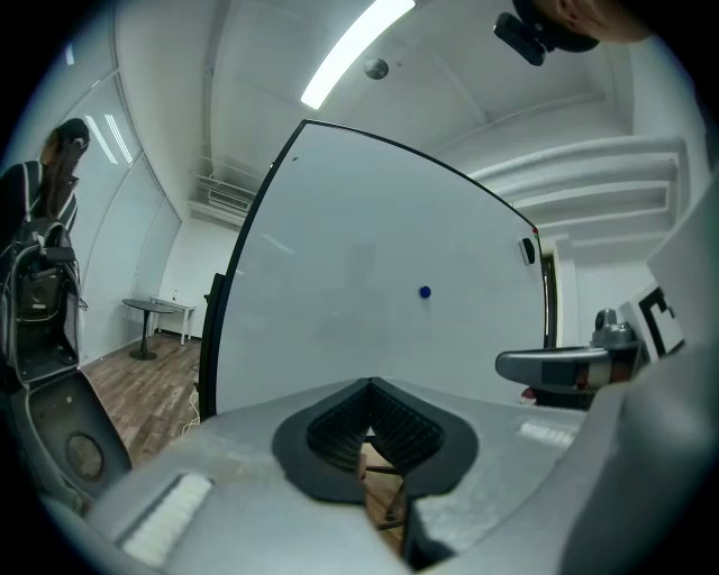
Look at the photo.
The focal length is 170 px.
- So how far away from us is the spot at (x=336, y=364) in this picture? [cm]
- Roughly 33.0 centimetres.
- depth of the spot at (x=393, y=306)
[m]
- It's 0.379 metres away.
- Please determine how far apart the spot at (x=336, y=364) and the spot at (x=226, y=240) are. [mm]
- roughly 4086 millimetres
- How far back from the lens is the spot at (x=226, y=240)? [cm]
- Roughly 299.8 centimetres from the viewpoint.
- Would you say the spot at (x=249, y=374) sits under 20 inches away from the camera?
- yes
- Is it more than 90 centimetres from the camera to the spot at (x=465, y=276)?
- no
